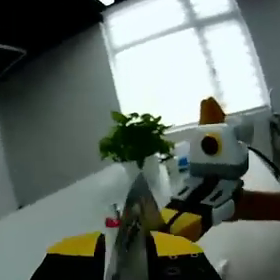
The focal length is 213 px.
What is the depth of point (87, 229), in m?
0.631
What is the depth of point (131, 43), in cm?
250.1
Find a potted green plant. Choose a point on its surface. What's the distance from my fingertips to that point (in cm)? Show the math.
Where the fingertips would meet: at (115, 219), depth ~ 12.4 cm
Potted green plant: at (135, 139), depth ~ 98.5 cm
Ahead = object depth - fingertip depth = 98.5 - 12.4 = 86.1 cm
Right of the fingertips ~ 7.4 cm
Down from the fingertips ~ -4.3 cm
Distance = sqrt(ahead**2 + right**2 + down**2) = sqrt(86.1**2 + 7.4**2 + (-4.3)**2) = 86.5 cm
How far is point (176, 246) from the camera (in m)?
0.091
